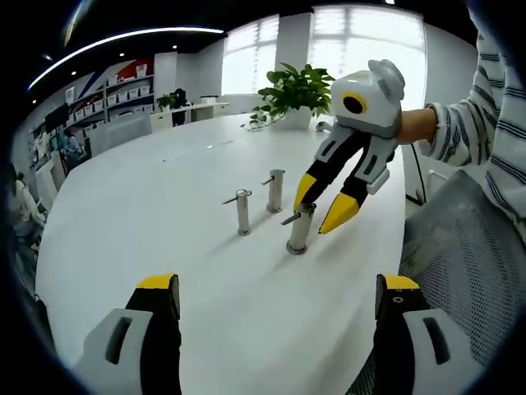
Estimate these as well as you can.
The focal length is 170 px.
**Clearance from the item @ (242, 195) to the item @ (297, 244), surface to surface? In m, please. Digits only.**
0.053

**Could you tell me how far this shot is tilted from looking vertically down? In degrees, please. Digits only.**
56

